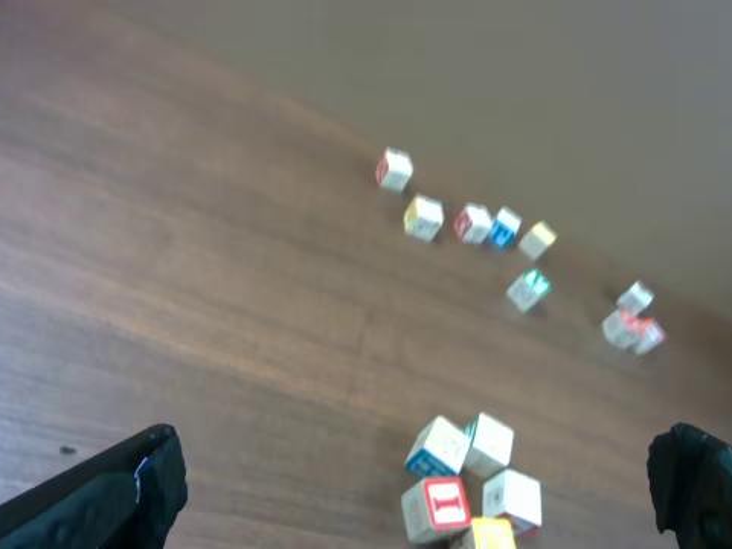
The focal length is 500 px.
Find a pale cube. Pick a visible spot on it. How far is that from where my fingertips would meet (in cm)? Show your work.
Where the fingertips would meet: at (422, 451), depth: about 9.5 cm
Pale cube: at (511, 490), depth: about 33.2 cm
Forward = object depth - fingertip depth = 33.2 - 9.5 = 23.7 cm
Right of the fingertips: about 5.7 cm
Down from the fingertips: about 11.0 cm
Total distance = sqrt(forward^2 + right^2 + down^2) = sqrt(23.7^2 + 5.7^2 + 11.0^2) = 26.7 cm
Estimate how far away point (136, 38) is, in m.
0.513
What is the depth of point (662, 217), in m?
0.686
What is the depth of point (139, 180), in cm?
38.8
